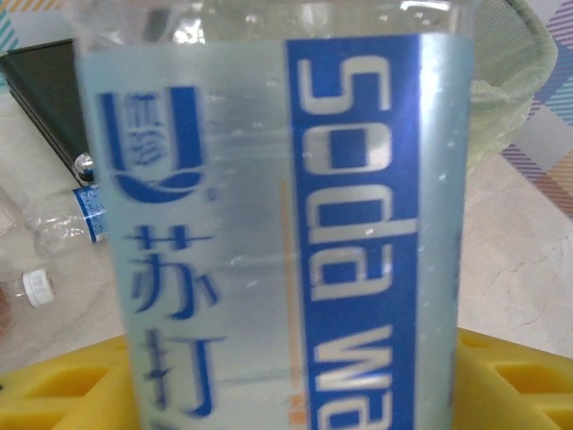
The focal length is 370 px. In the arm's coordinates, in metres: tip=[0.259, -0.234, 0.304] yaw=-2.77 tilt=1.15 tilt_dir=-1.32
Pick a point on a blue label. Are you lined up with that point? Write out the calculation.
Blue label: pixel (354, 86)
Spot straight below the gripper: (299, 345)
Gap right in the image ≈ -0.010 m, after correcting for the viewing angle (in raw pixels, the point is right of the landing spot)
Gap up in the image ≈ 0.011 m
Image right, in the arm's axes = (cos(yaw), sin(yaw)) = (cos(-2.77), sin(-2.77)) = (-0.932, -0.363)
Image up, in the arm's axes = (-sin(yaw), cos(yaw)) = (0.363, -0.932)
Move = gap right × image right + gap up × image up = -0.010 × (-0.932, -0.363) + 0.011 × (0.363, -0.932) = (0.013, -0.007) m
Goal = tip + move = (0.259, -0.234) + (0.013, -0.007) = (0.272, -0.241) m
Distance to move = √(0.013² + (-0.007)²) = 0.015 m
Lined up (within 0.02 m)? 0.015 < 0.02, so yes
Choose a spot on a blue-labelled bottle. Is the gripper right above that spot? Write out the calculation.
Blue-labelled bottle: pixel (277, 119)
Spot straight below the gripper: (299, 345)
Gap right in the image ≈ -0.018 m
Gap up in the image ≈ 0.008 m
Image right, in the arm's axes = (cos(yaw), sin(yaw)) = (cos(-2.77), sin(-2.77)) = (-0.932, -0.363)
Image up, in the arm's axes = (-sin(yaw), cos(yaw)) = (0.363, -0.932)
Move = gap right × image right + gap up × image up = -0.018 × (-0.932, -0.363) + 0.008 × (0.363, -0.932) = (0.020, -0.001) m
Goal = tip + move = (0.259, -0.234) + (0.020, -0.001) = (0.279, -0.235) m
Distance to move = √(0.020² + (-0.001)²) = 0.02002 m
Lined up (within 0.02 m)? 0.02002 ≥ 0.02, so no
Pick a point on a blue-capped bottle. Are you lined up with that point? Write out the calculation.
Blue-capped bottle: pixel (66, 220)
Spot straight below the gripper: (299, 345)
Gap right in the image ≈ -0.163 m
Gap up in the image ≈ 0.176 m
Image right, in the arm's axes = (cos(yaw), sin(yaw)) = (cos(-2.77), sin(-2.77)) = (-0.932, -0.363)
Image up, in the arm's axes = (-sin(yaw), cos(yaw)) = (0.363, -0.932)
Move = gap right × image right + gap up × image up = -0.163 × (-0.932, -0.363) + 0.176 × (0.363, -0.932) = (0.216, -0.105) m
Goal = tip + move = (0.259, -0.234) + (0.216, -0.105) = (0.475, -0.339) m
Distance to move = √(0.216² + (-0.105)²) = 0.240 m
Lined up (within 0.02 m)? 0.240 ≥ 0.02, so no
